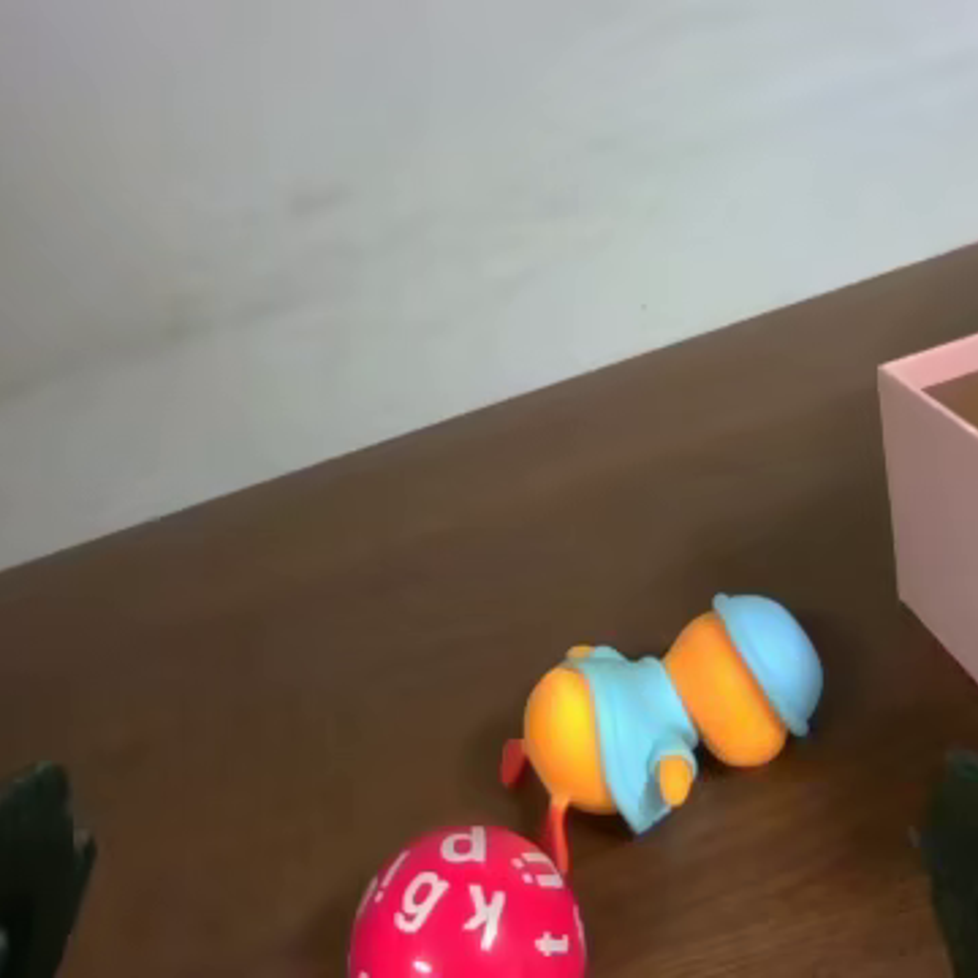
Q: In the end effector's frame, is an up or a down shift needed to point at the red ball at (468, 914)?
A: down
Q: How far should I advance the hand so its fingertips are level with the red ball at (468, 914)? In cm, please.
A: 7.5
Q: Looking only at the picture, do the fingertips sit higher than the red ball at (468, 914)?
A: yes
